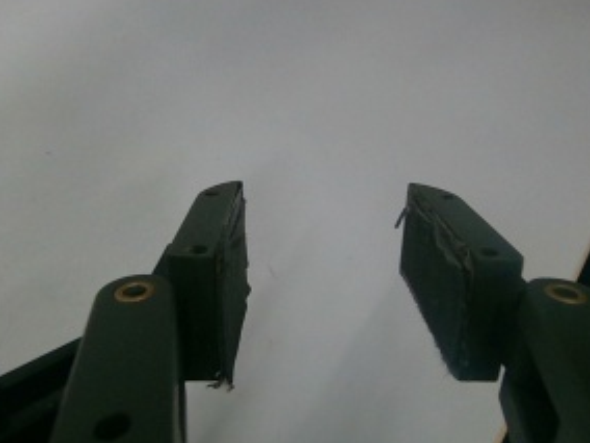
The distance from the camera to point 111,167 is 16.6 cm.
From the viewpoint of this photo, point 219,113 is 18.2 cm away.
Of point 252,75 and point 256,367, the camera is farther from point 252,75.
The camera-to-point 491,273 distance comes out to 7.8 cm.
